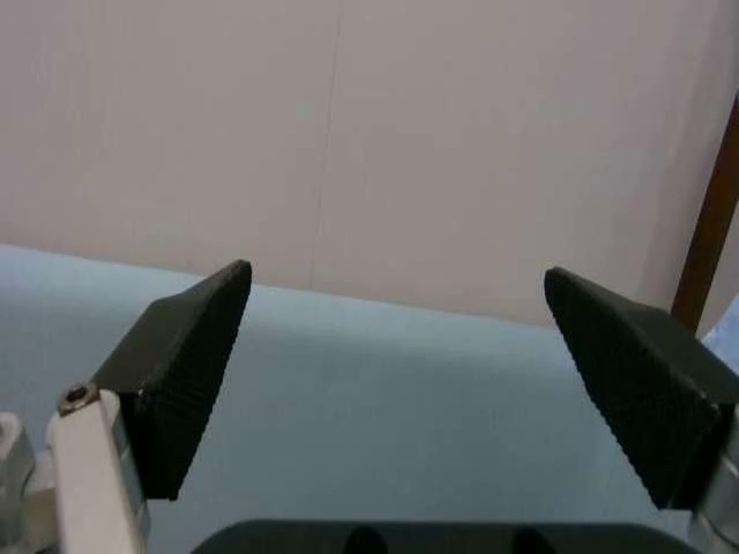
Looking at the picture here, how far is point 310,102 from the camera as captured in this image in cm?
60.3

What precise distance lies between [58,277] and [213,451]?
0.932 feet

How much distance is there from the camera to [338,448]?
1.993 feet

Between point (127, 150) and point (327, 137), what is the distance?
30.5 centimetres

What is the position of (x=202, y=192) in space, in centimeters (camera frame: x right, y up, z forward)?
(-26.4, 10.5, 60.4)

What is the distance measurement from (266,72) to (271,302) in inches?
10.58

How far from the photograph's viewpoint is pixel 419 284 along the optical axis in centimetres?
69.9

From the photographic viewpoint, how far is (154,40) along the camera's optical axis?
1.775 feet

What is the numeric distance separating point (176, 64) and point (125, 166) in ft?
0.468

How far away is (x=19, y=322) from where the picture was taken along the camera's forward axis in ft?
1.632

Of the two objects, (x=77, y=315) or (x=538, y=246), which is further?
(x=538, y=246)

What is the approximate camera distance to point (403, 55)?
2.021 ft

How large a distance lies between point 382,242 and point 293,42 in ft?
0.928

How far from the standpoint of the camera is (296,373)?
0.576m

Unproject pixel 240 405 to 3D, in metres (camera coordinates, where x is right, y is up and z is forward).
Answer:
(-0.189, -0.144, 0.567)

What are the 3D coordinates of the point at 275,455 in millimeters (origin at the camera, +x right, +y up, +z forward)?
(-143, -209, 590)

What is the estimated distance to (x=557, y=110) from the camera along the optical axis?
692 millimetres

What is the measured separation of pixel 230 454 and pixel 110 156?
38.5 centimetres

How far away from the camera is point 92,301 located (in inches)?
20.37
